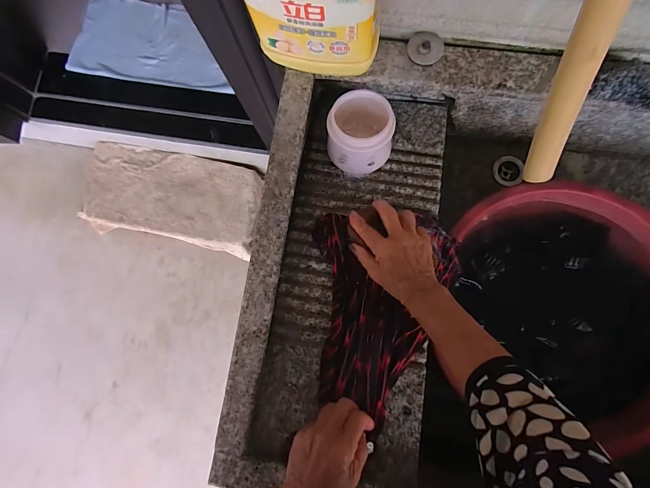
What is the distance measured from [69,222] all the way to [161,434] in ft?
2.84

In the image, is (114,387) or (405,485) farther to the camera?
(114,387)

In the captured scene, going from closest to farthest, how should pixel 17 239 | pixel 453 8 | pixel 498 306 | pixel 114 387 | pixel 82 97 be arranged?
pixel 453 8 → pixel 498 306 → pixel 82 97 → pixel 114 387 → pixel 17 239

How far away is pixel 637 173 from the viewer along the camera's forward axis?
59.6 cm

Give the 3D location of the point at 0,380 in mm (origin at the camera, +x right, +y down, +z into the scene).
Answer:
(-1174, 495, 1186)

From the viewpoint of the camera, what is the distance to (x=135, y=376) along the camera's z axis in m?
1.16

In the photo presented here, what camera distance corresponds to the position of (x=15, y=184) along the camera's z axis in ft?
4.17

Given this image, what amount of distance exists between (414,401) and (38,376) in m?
1.41

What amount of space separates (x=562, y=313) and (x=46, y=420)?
161.1cm

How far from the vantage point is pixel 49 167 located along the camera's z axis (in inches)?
49.98

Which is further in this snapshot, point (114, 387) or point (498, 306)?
point (114, 387)

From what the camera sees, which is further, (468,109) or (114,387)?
(114,387)

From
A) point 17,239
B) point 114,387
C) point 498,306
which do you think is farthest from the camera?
point 17,239

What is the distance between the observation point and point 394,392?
0.42 meters

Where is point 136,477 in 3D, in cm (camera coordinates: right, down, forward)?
(-64.8, 80.4, 112.8)

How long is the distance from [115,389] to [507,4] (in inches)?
57.30

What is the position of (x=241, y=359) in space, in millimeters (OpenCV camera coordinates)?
(-101, 140, 397)

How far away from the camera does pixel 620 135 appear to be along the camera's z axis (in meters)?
0.55

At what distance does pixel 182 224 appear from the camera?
3.618ft

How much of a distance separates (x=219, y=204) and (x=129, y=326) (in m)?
0.55

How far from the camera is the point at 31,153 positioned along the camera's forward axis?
4.099 feet

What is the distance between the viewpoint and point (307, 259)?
0.48 meters

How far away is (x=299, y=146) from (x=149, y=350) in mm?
1075
